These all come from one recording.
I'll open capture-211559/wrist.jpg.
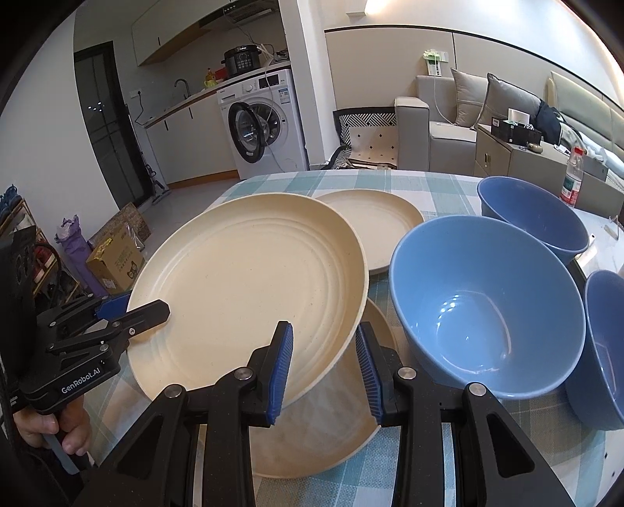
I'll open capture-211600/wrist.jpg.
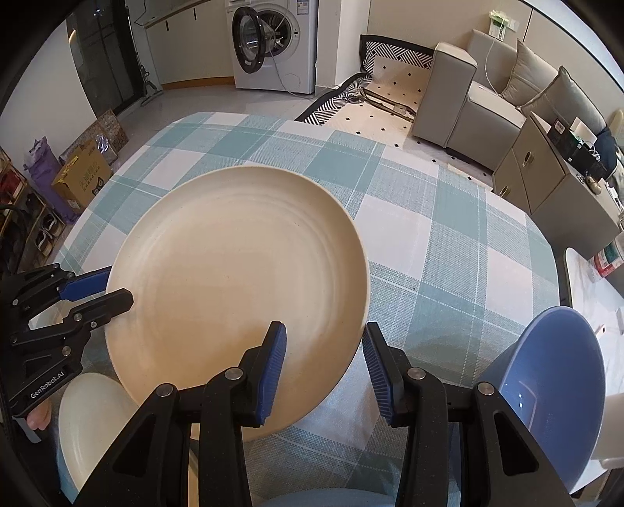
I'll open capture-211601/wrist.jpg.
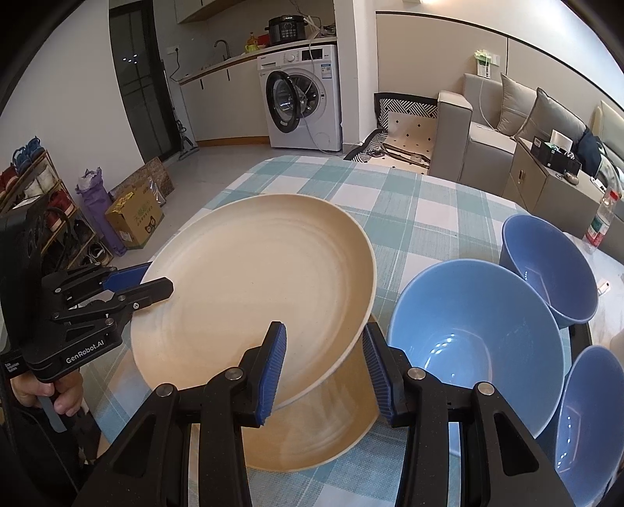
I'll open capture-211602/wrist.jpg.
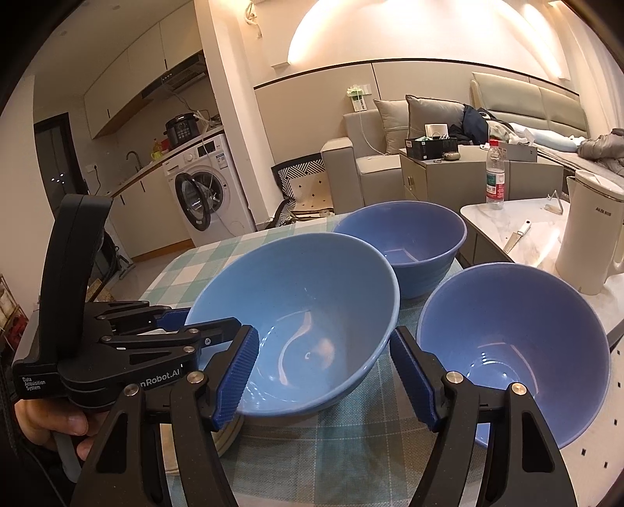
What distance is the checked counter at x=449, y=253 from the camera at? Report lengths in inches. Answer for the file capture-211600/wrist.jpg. 8.3
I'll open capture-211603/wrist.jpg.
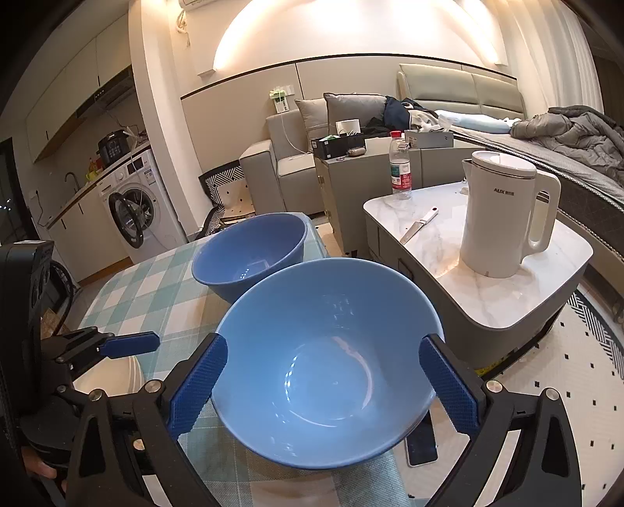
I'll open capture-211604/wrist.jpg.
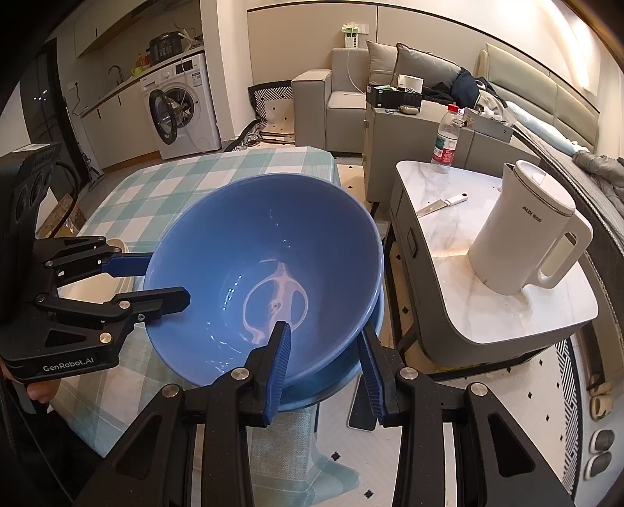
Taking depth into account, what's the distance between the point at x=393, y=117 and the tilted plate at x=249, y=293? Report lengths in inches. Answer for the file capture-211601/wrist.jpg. 81.6
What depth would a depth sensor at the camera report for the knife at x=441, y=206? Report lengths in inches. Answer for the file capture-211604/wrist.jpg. 20.6
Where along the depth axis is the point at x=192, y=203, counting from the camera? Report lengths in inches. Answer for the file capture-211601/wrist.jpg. 54.1
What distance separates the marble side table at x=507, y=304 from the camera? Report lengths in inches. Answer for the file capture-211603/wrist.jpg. 13.2
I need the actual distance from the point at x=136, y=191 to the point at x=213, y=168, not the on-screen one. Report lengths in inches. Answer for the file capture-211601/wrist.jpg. 33.9
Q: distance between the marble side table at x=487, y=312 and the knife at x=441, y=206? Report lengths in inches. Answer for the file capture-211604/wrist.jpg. 11.4
